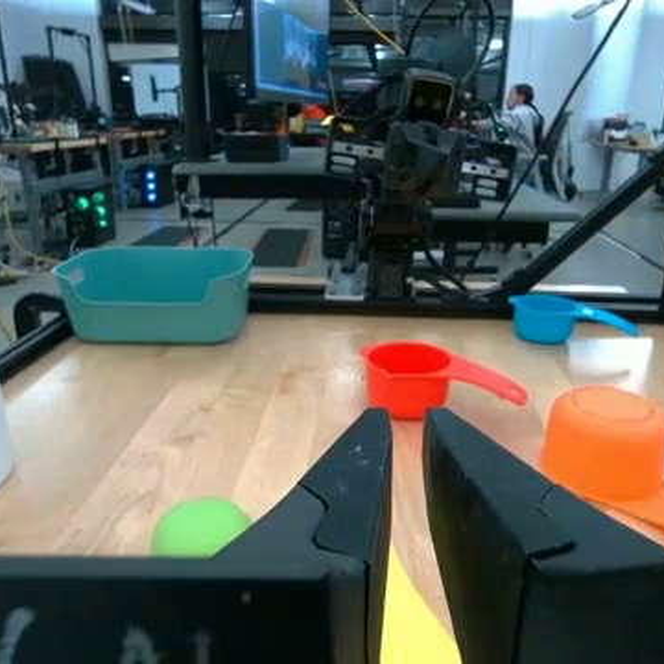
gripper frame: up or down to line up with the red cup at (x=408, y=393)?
down
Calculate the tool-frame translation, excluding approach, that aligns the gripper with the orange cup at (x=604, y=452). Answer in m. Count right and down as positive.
[0.145, 0.139]
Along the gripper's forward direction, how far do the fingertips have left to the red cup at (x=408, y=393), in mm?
349
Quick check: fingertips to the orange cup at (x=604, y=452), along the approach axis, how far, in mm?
228
